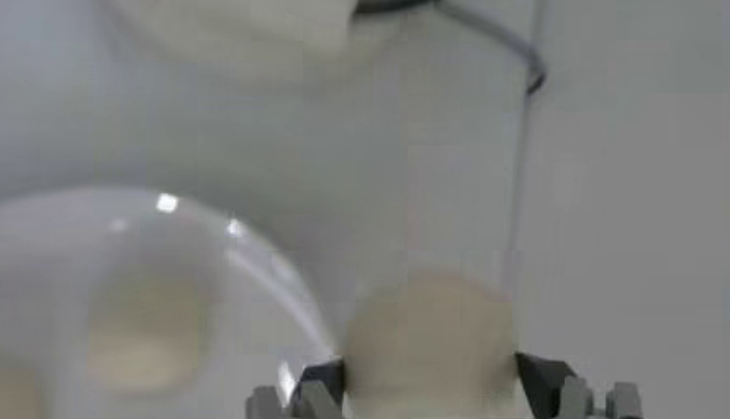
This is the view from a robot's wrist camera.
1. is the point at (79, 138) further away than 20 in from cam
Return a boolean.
false
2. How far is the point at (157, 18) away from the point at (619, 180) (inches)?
19.2
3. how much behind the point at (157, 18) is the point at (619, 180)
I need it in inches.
6.9
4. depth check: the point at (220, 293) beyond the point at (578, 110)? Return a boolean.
false
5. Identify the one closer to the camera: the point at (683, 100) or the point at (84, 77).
point at (84, 77)
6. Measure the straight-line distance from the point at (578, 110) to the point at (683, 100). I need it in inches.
6.9
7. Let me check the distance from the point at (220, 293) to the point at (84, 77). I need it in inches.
7.0
